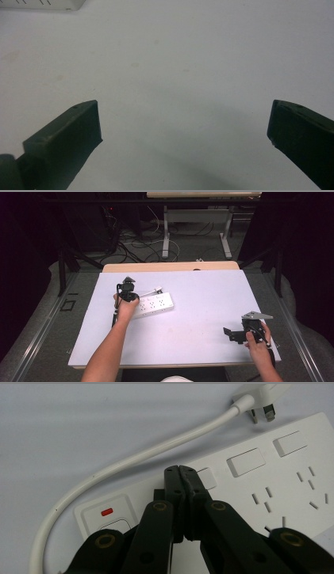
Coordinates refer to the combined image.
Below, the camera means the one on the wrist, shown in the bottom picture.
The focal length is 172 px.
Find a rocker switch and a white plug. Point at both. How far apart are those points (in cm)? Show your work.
Rocker switch: pixel (208, 478), depth ≈ 11.6 cm
White plug: pixel (260, 392), depth ≈ 13.0 cm
Gap across the image ≈ 7.9 cm
Depth gap = 13.0 − 11.6 = 1.4 cm
Distance = √(gap across the image² + depth gap²) = √(7.9² + 1.4²) = 8.0 cm
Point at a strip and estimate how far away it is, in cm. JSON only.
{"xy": [275, 479], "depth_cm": 12.6}
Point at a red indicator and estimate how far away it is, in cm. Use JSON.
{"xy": [106, 511], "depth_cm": 10.0}
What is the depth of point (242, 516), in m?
0.12
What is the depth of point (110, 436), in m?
0.14
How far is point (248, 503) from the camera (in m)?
0.12
